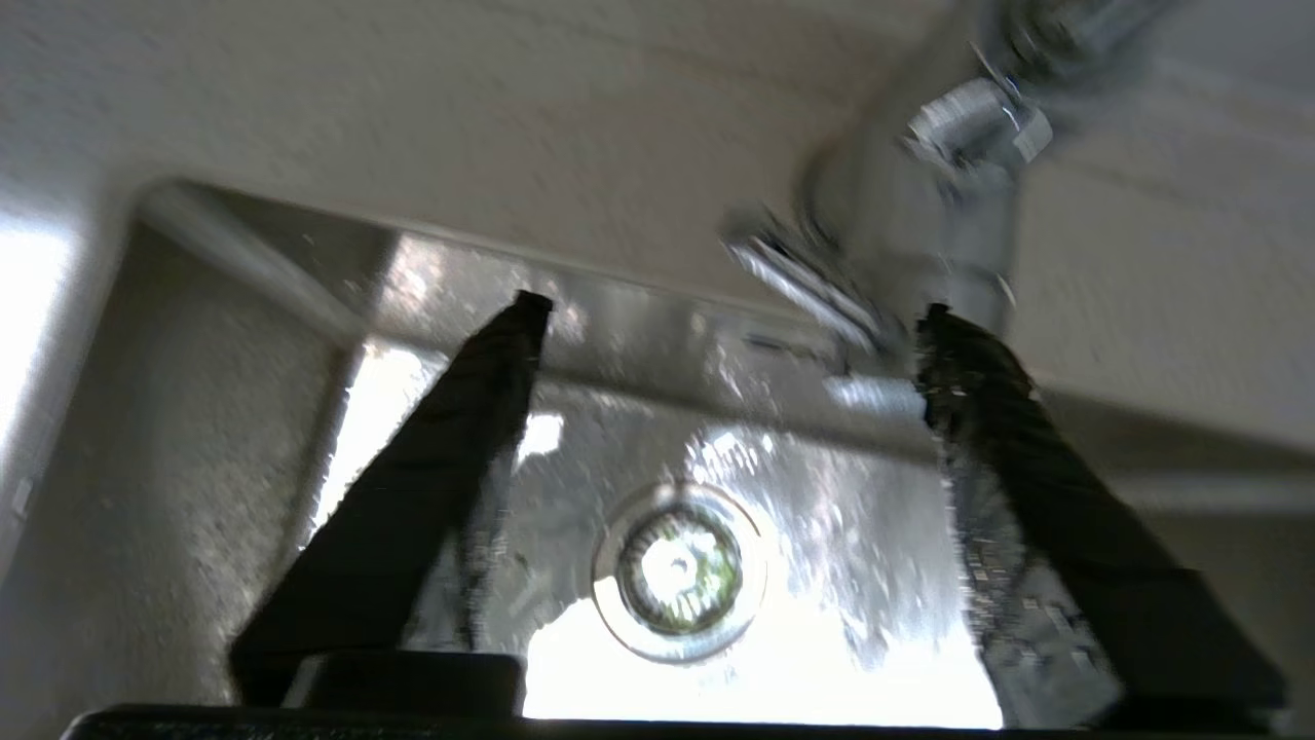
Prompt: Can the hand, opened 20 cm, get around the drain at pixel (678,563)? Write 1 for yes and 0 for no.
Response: 1

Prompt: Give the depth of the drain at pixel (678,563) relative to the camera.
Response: The drain at pixel (678,563) sits about 18 in away.

